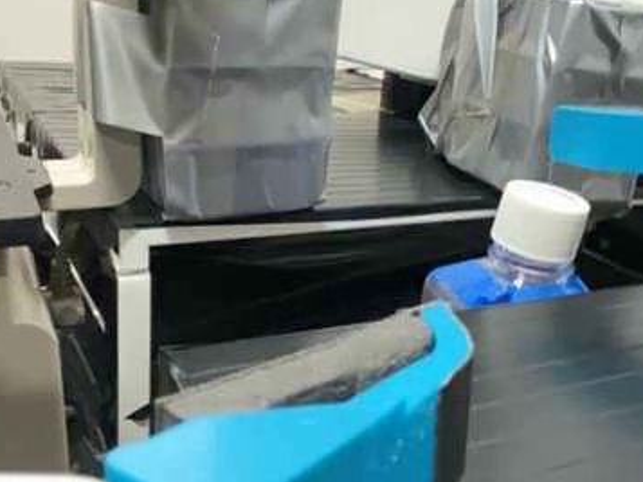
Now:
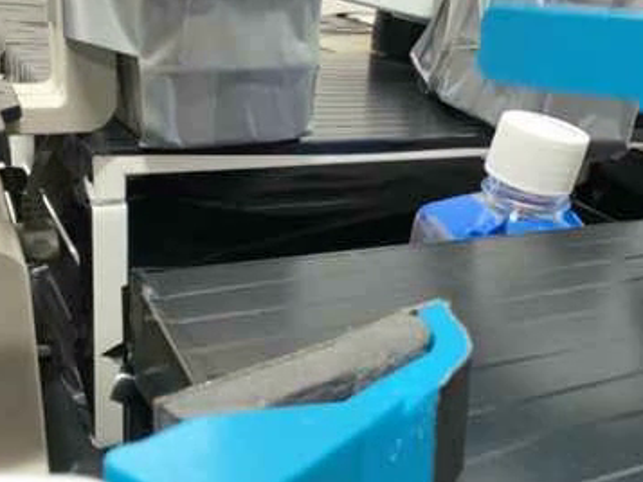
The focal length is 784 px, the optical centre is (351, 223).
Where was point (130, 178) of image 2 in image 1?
[154, 249]
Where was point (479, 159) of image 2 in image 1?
[486, 221]
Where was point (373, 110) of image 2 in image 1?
[384, 174]
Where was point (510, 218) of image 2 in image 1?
[516, 284]
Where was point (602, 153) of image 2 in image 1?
[605, 213]
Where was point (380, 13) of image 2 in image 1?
[390, 74]
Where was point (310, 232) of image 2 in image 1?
[323, 286]
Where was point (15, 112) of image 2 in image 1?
[47, 190]
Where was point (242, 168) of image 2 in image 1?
[259, 236]
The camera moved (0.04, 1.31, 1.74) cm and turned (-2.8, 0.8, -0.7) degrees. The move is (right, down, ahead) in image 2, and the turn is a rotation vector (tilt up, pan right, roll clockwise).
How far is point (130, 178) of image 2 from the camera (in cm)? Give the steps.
In image 1: (154, 249)
Lens distortion: small
Without the rotation = (154, 249) rotated by (2.8, -0.8, 0.7) degrees = (142, 208)
Shift in y = 208 − 178 = 30 px
Pixels from centre = 208 − 223 = -15 px
Depth = (focal length × move down − pixels from centre × move ahead) / shift = (784 × 1.31 − (-15) × 1.74) / 30 = (1027.04 − (-26.1)) / 30 = 1053.14 / 30 = 35.1 cm
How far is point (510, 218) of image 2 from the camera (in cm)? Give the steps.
In image 1: (516, 284)
Lens distortion: small
Without the rotation = (516, 284) rotated by (2.8, -0.8, 0.7) degrees = (504, 247)
Shift in y = 247 − 218 = 29 px
Pixels from centre = 247 − 223 = 24 px
Depth = (focal length × move down − pixels from centre × move ahead) / shift = (784 × 1.31 − 24 × 1.74) / 29 = (1027.04 − 41.76) / 29 = 985.28 / 29 = 34.0 cm
